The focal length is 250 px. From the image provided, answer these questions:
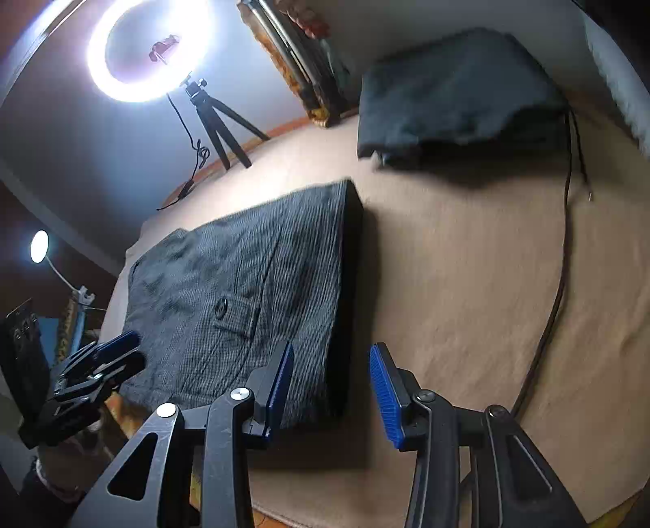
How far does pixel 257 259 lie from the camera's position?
0.192 m

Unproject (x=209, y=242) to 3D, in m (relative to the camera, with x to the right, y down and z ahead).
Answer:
(-0.149, -0.048, 0.287)

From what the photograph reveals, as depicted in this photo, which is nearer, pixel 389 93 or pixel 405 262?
pixel 405 262

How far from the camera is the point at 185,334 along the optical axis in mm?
227

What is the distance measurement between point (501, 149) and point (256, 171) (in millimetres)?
363

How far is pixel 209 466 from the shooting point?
0.043 metres

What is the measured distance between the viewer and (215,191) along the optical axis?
1.424 feet

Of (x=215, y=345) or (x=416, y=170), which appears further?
(x=416, y=170)

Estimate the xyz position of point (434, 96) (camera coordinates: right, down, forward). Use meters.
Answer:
(0.117, -0.203, 0.203)

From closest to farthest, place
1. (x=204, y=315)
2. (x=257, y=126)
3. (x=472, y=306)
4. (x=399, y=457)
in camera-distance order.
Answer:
(x=399, y=457) → (x=472, y=306) → (x=204, y=315) → (x=257, y=126)

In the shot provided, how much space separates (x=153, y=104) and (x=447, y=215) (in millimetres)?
703

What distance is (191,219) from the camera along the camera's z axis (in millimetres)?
423

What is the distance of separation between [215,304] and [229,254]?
5.5 centimetres

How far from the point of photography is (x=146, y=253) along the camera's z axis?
0.370m

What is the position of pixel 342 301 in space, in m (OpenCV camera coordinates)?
(0.009, 0.013, 0.163)

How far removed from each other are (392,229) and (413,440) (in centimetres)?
16.8

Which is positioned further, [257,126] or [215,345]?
[257,126]

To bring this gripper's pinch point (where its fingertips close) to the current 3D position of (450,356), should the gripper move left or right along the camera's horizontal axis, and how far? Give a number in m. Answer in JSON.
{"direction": "right", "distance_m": 0.074}

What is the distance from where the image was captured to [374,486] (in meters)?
0.113

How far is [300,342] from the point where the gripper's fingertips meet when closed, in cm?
2.8

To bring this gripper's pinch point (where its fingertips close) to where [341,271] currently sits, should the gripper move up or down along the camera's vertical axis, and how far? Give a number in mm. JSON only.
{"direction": "up", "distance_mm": 43}

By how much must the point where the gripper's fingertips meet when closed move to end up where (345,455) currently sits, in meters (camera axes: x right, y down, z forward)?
(0.010, 0.074, 0.002)

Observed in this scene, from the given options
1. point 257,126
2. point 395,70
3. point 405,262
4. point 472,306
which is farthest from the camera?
point 257,126

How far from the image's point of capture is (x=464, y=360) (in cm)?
13.0

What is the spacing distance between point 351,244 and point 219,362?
0.137 metres

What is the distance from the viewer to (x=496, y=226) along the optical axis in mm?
161

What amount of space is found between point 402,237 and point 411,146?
0.084 m
